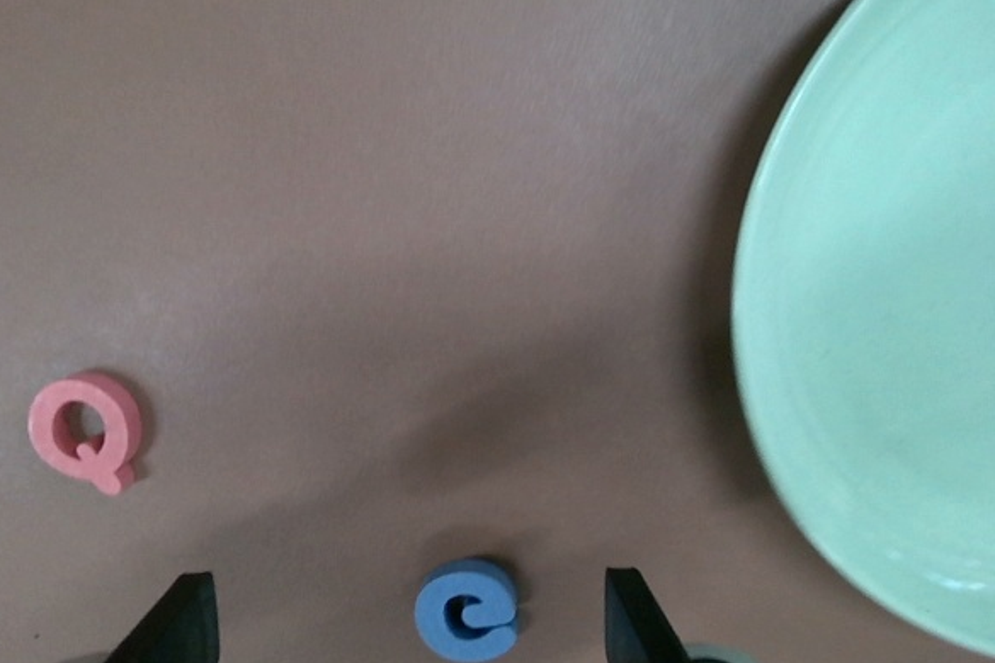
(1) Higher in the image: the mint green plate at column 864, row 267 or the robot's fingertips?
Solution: The mint green plate at column 864, row 267
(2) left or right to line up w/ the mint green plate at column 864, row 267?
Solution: Right
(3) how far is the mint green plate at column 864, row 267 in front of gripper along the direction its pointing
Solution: 0.7 inches
